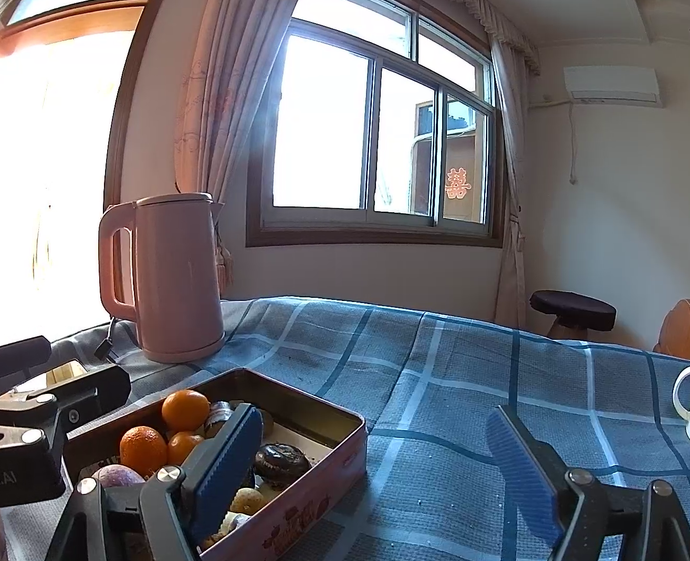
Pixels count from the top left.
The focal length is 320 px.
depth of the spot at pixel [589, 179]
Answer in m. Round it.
approx. 1.8 meters
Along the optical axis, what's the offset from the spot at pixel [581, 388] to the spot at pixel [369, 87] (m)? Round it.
approx. 1.2 meters
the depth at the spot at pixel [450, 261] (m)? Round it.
approx. 1.9 meters
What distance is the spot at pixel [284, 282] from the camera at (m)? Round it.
approx. 1.3 meters
